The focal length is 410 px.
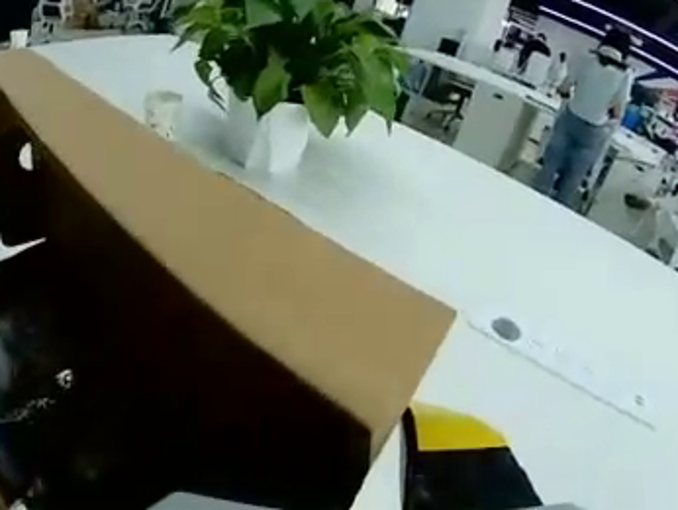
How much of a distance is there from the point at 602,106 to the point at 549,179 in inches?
25.11

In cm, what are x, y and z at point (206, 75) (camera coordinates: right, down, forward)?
(-24.8, -32.0, 67.7)

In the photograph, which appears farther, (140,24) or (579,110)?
(140,24)

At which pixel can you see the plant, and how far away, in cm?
(287, 55), 51.8 cm

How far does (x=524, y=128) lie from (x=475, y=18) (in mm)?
2454

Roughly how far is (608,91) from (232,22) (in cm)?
247.8

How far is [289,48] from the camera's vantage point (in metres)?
0.51

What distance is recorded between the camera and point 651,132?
416.3 centimetres

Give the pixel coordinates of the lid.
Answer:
(218, 271)

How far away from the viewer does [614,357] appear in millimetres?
471

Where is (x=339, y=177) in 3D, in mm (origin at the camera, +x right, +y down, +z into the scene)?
(1, -135, 716)

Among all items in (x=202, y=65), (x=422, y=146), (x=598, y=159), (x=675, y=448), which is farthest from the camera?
(x=598, y=159)

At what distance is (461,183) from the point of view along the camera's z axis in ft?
2.78

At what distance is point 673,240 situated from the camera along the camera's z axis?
189.6 cm

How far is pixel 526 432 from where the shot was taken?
0.35 m

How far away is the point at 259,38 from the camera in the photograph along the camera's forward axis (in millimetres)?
506

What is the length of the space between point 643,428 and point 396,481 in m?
0.33

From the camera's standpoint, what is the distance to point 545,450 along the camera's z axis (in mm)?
337

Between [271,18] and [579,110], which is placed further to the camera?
[579,110]
